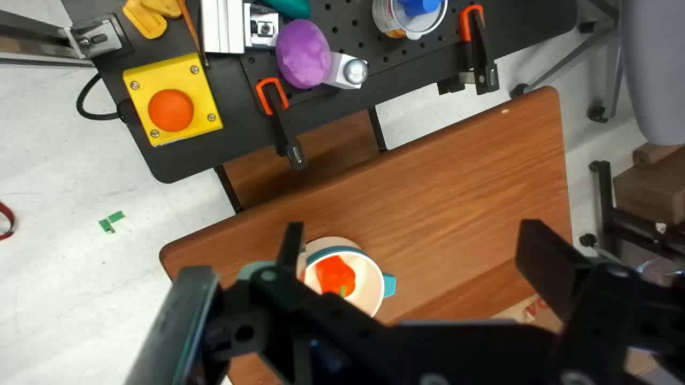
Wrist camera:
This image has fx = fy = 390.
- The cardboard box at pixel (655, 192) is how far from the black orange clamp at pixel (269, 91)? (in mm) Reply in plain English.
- ~1750 millimeters
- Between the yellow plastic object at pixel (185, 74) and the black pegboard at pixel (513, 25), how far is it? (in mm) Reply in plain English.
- Estimated: 430 millimeters.
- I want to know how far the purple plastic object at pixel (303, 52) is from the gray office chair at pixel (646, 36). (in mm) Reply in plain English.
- Looks like 790 millimeters.
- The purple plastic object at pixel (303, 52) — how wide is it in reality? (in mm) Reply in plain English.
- Close to 58 millimeters.
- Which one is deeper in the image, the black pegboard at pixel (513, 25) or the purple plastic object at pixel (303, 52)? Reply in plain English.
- The black pegboard, by depth.
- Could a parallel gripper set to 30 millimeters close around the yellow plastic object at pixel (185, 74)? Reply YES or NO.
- NO
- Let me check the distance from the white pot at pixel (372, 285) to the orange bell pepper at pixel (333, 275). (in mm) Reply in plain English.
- It comes to 59 millimeters.
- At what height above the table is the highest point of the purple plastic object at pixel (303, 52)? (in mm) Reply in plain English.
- It reaches 49 millimeters.
